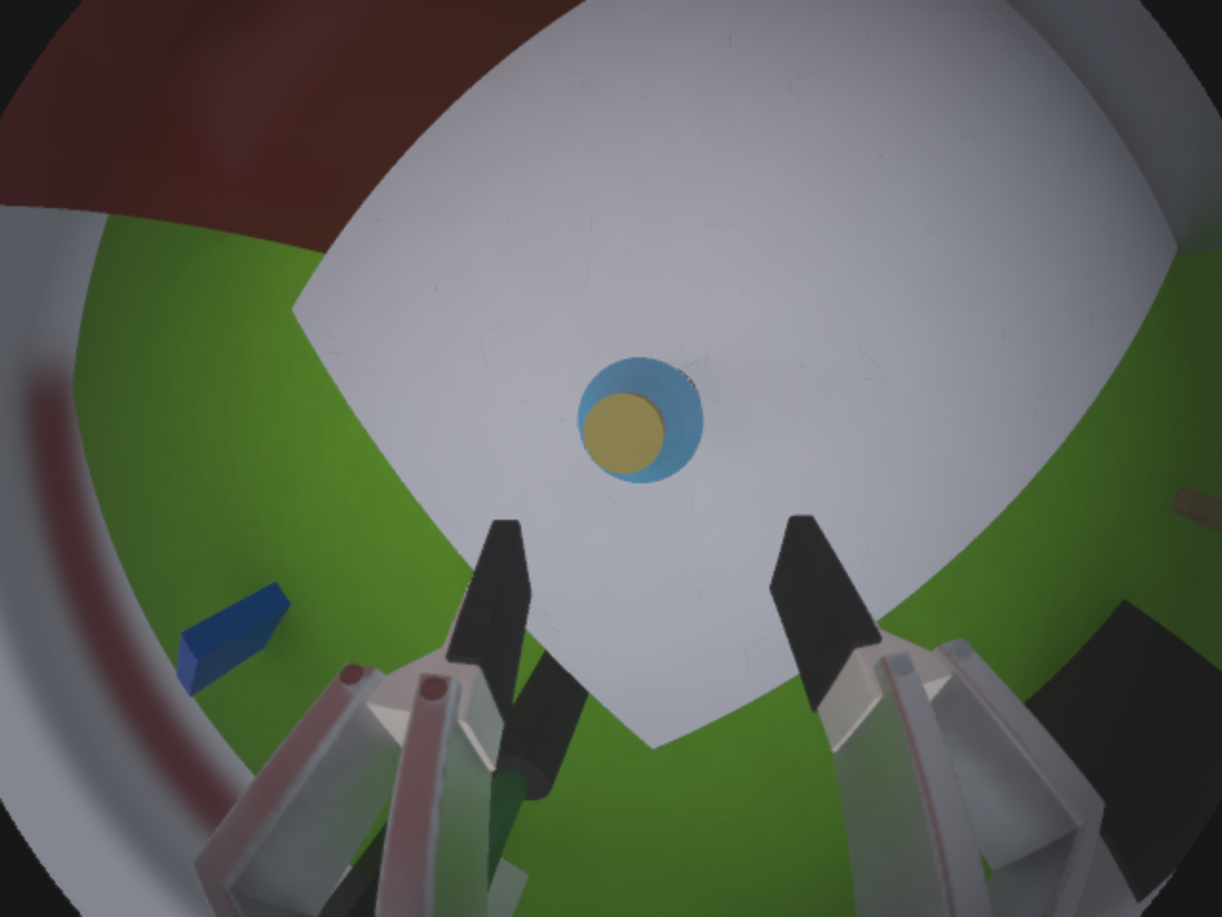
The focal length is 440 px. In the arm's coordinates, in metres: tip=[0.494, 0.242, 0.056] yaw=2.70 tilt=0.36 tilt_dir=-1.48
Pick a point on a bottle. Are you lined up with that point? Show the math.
Bottle: at (636, 423)
Where the gripper would land: (676, 469)
Error right in the image ~ -0.012 m
Error up in the image ~ 0.026 m
Image right, in the arm's axes = (cos(yaw), sin(yaw)) = (cos(2.70), sin(2.70)) = (-0.904, 0.427)
Image up, in the arm's axes = (-sin(yaw), cos(yaw)) = (-0.427, -0.904)
Move = error right * image right + error up * image up = -0.012 * (-0.904, 0.427) + 0.026 * (-0.427, -0.904) = (0.000, -0.029) m
New position = tip + move = (0.494, 0.242) + (0.000, -0.029) = (0.494, 0.213) m
Distance to move = sqrt(0.000**2 + (-0.029)**2) = 0.029 m
Lined up (within 0.02 m)? 0.029 >= 0.02, so no
